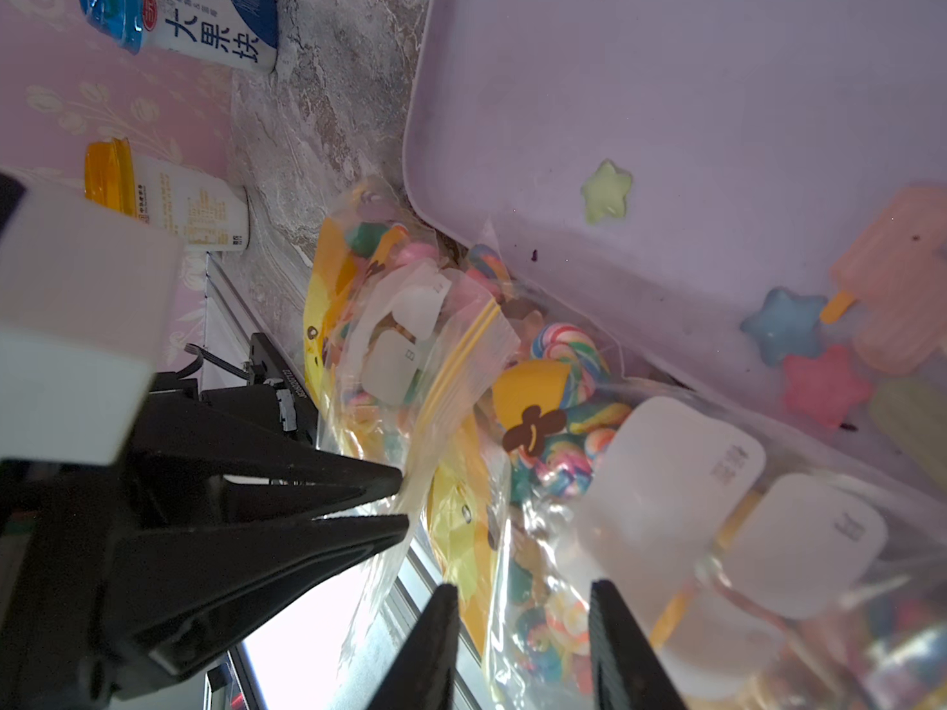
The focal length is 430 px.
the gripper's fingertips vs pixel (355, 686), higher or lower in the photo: Higher
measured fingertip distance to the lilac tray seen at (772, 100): 14 cm
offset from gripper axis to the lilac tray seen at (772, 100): Right by 7 cm, then up by 9 cm
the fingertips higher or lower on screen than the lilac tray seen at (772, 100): Lower
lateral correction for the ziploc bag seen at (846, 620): Right by 6 cm
